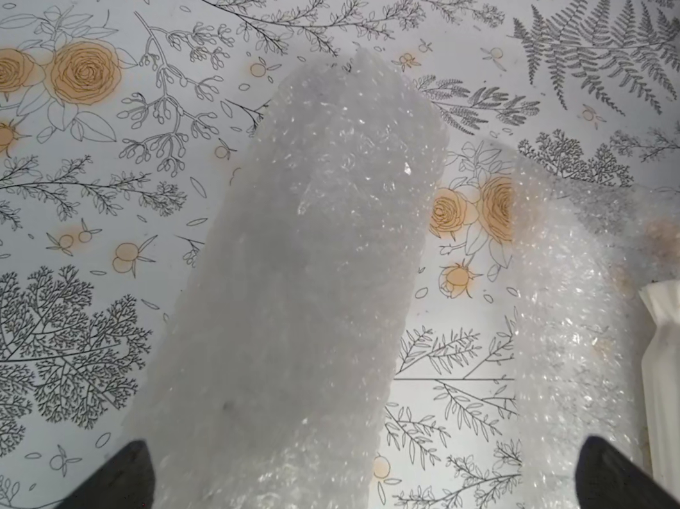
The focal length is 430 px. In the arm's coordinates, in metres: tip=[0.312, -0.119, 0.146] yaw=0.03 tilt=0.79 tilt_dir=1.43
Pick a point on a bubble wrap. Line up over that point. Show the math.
Bubble wrap: pixel (257, 409)
Spot straight below the gripper: (330, 422)
Gap right in the image ≈ -0.025 m
Gap up in the image ≈ 0.005 m
Image right, in the arm's axes = (cos(yaw), sin(yaw)) = (cos(0.03), sin(0.03)) = (1.000, 0.030)
Image up, in the arm's axes = (-sin(yaw), cos(yaw)) = (-0.030, 1.000)
Move = gap right · image right + gap up · image up = -0.025 · (1.000, 0.030) + 0.005 · (-0.030, 1.000) = (-0.025, 0.004) m
Target = tip + move = (0.312, -0.119) + (-0.025, 0.004) = (0.287, -0.115) m
Length of the move = √((-0.025)² + 0.004²) = 0.025 m
Lined up already (within 0.02 m)? 0.025 ≥ 0.02, so no
